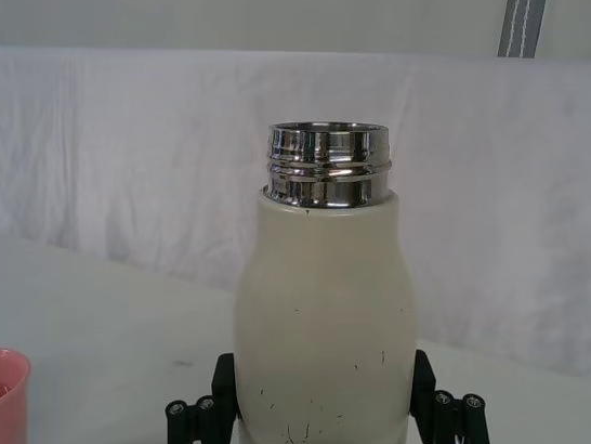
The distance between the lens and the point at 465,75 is 45.8cm.
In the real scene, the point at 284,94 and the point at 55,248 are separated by 45.5cm, point to point.
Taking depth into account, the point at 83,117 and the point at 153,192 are 17.1cm apart.
